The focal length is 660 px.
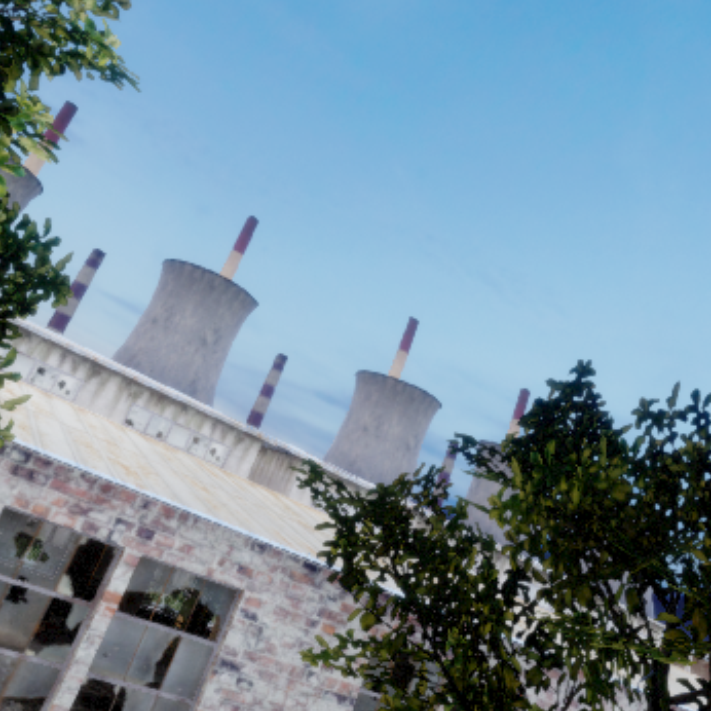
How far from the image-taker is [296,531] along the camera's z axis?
42.0 ft

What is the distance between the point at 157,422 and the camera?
48.0m

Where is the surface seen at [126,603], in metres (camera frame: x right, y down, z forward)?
(-6.10, 6.34, 18.34)

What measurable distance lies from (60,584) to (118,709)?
544 cm

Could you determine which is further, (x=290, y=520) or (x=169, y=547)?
(x=290, y=520)

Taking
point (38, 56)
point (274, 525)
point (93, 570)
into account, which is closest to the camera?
point (38, 56)

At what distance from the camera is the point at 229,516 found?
10.8 metres

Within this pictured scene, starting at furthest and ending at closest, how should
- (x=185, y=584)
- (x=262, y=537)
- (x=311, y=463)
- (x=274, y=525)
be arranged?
1. (x=185, y=584)
2. (x=274, y=525)
3. (x=262, y=537)
4. (x=311, y=463)

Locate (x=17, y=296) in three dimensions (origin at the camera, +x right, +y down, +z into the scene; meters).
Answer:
(-3.56, -0.65, 6.74)

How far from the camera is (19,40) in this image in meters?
3.47

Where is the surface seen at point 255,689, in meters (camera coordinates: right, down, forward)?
(-1.51, 4.80, 10.54)

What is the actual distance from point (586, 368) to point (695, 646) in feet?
8.70

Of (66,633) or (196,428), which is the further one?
(196,428)

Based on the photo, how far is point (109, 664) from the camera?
18.2 m

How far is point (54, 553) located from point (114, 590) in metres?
21.0

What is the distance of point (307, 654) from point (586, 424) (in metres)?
3.87

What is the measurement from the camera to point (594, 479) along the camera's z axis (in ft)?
22.2

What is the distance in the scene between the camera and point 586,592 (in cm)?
608

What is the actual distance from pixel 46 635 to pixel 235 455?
51.7 feet

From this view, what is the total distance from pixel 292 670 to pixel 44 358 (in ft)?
74.8

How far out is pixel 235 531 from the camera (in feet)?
32.9

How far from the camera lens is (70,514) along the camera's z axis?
29.7 ft

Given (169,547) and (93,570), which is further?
(93,570)
